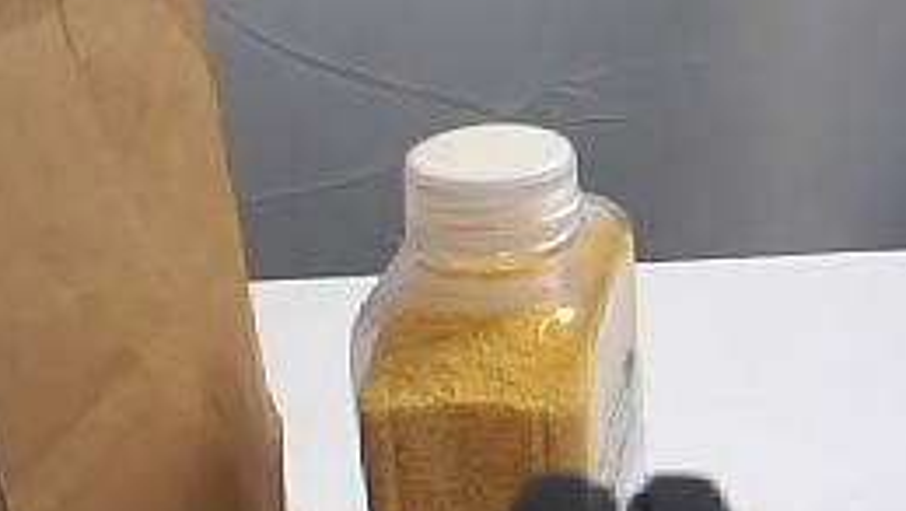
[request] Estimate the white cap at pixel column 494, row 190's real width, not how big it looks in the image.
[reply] approx. 3.9 centimetres
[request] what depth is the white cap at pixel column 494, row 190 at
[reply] approx. 37.9 centimetres
